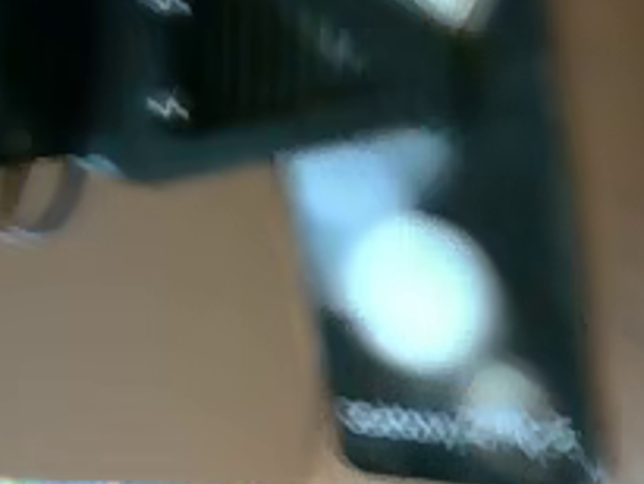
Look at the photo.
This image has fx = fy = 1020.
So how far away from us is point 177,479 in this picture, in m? That's 0.990 metres.
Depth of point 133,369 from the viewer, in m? About 0.956 metres.
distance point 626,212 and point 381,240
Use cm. They're about 11.3 centimetres apart.
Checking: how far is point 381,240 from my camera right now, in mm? About 223 millimetres from the camera.
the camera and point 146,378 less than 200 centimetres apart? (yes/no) yes
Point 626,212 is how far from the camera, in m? I'd estimate 0.303 metres.
